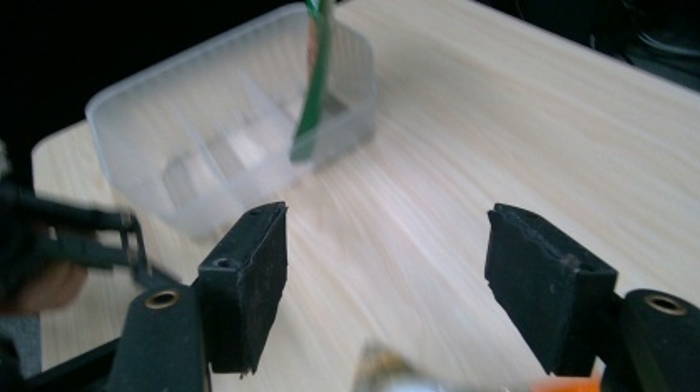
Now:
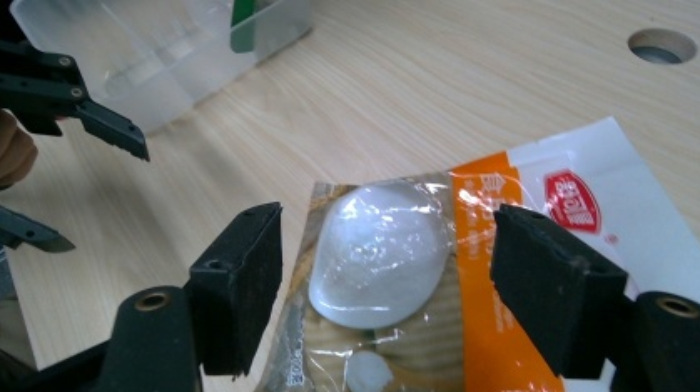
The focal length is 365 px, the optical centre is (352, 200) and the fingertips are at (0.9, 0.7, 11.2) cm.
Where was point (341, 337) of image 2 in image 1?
out of view
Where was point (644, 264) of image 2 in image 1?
out of view
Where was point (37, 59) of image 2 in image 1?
[100, 220]
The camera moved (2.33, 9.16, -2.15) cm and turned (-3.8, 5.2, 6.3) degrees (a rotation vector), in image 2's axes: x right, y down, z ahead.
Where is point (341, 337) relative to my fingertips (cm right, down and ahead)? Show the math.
Match in image 1: out of view, so can't triangulate
Estimated depth ≈ 18.6 cm
Right of the camera = (x - centre x) × depth / focal length = (341 - 352) × 18.6 / 365 = -0.6 cm
Down from the camera = (y - centre y) × depth / focal length = (337 - 200) × 18.6 / 365 = 7.0 cm
Offset = (right, down, depth) - fingertips = (-0.6, 7.0, 18.6) - (0.9, 0.7, 11.2) = (-1.5, 6.3, 7.4) cm
Between the fingers? no
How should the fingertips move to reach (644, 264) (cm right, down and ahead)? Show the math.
Match in image 1: out of view, so can't triangulate
Estimated depth ≈ 15.5 cm
Right of the camera ≈ 12.6 cm
Down from the camera ≈ 2.8 cm
Offset = (right, down, depth) - fingertips = (12.6, 2.8, 15.5) - (0.9, 0.7, 11.2) = (11.7, 2.1, 4.3) cm
Between the fingers? no
